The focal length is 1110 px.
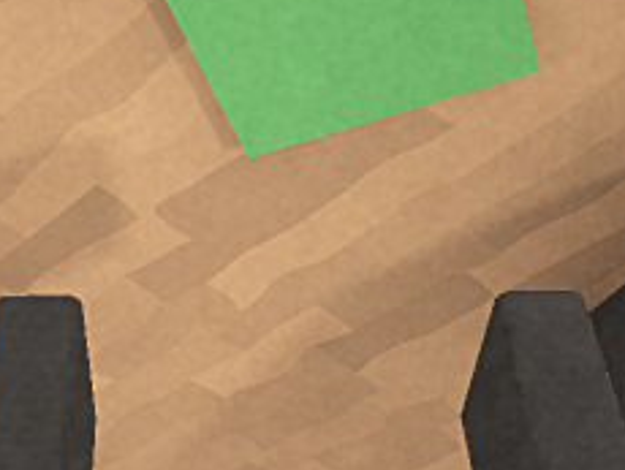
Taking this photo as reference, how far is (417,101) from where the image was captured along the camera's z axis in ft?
0.564

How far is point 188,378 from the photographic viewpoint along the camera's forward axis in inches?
8.94

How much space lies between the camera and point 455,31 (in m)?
0.163

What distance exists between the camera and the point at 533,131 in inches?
7.24

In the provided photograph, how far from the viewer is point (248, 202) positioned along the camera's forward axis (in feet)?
0.626

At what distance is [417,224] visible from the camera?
198 mm
